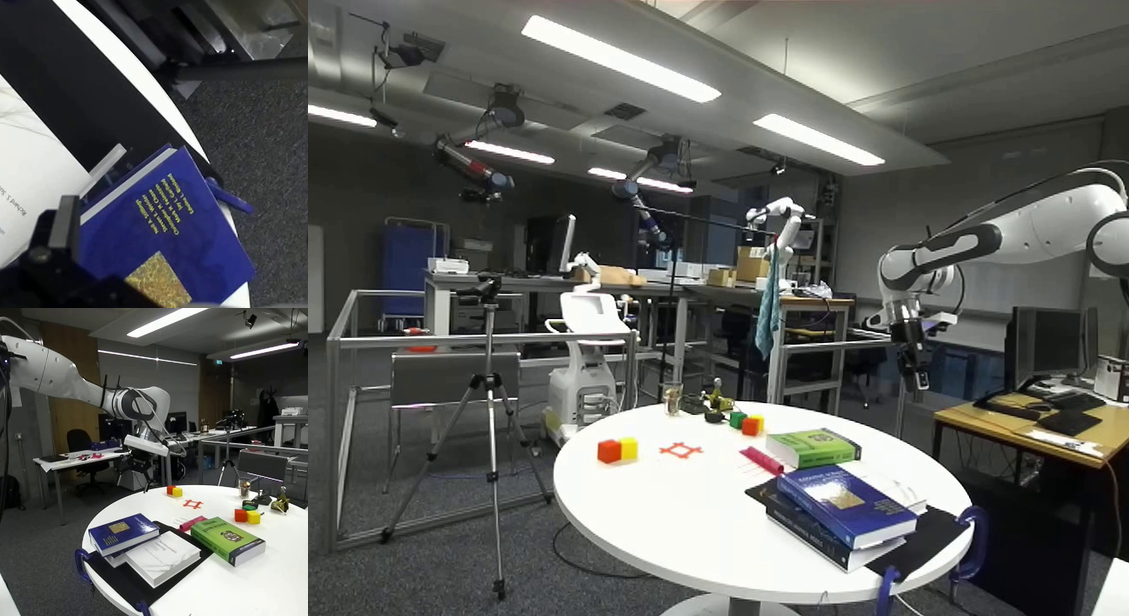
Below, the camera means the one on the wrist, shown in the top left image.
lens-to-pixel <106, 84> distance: 470 mm
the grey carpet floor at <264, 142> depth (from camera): 1513 mm
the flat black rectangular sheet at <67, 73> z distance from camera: 449 mm
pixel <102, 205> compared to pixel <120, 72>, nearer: pixel <102, 205>
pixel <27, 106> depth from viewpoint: 400 mm
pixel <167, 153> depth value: 443 mm
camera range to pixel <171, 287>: 446 mm
